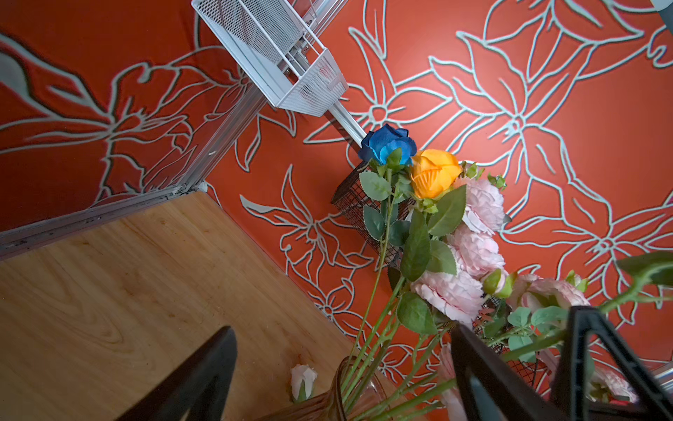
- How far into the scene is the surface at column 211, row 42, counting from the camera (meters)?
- Estimated at 0.359 meters.
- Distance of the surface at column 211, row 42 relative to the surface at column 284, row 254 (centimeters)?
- Just about 48.6 centimeters.
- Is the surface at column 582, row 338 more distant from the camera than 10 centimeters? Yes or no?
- yes
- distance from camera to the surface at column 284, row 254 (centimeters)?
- 67.5 centimeters, roughly.
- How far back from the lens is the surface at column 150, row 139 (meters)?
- It's about 0.419 meters away.
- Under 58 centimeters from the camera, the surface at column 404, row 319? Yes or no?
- yes
